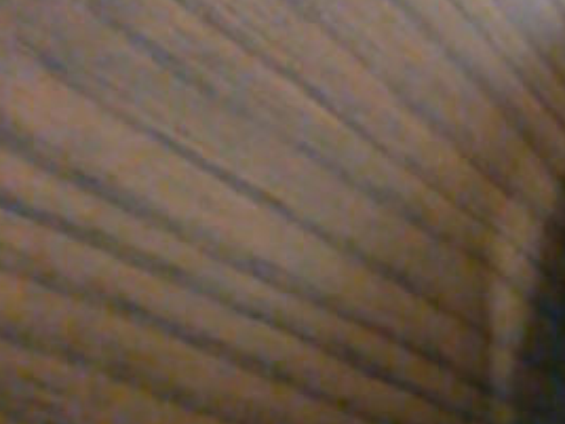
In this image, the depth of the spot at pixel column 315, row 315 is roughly 8 cm.
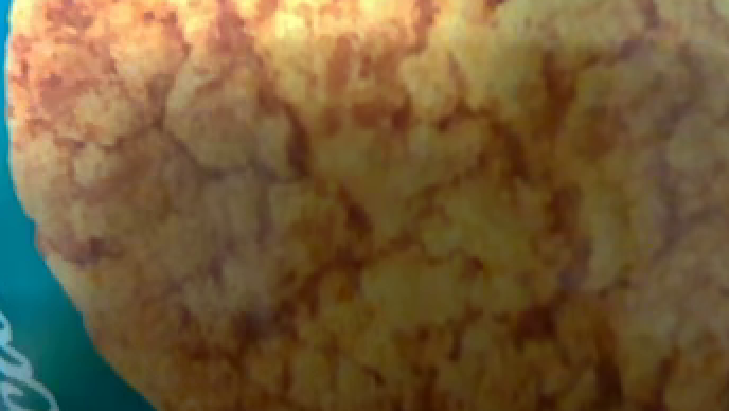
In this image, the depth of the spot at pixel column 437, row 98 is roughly 6 cm.
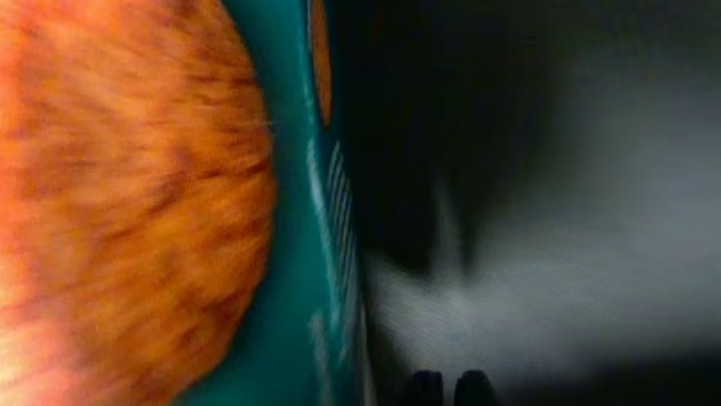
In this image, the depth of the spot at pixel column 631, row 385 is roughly 12 cm.
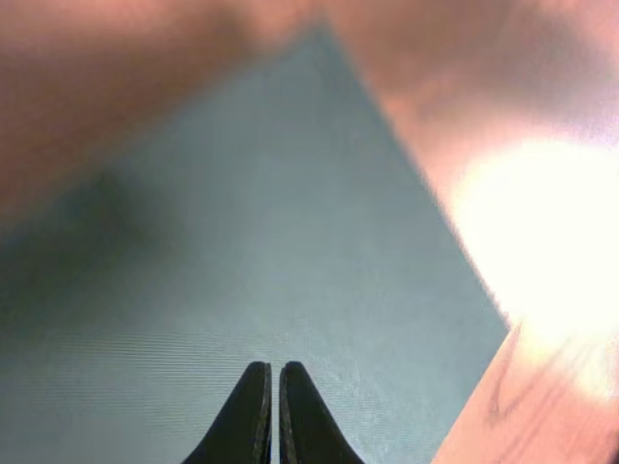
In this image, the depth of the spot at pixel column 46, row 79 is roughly 20 cm.
